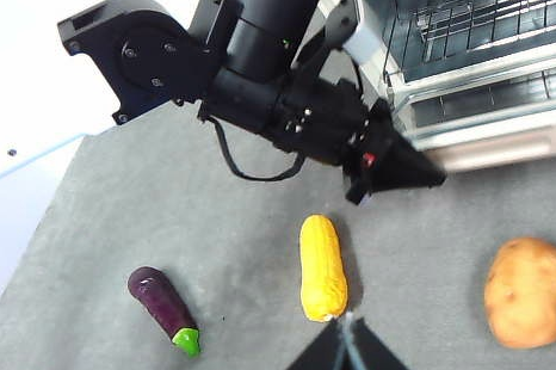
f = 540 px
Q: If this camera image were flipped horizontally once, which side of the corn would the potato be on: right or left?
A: Left
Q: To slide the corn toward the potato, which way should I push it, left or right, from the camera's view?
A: Right
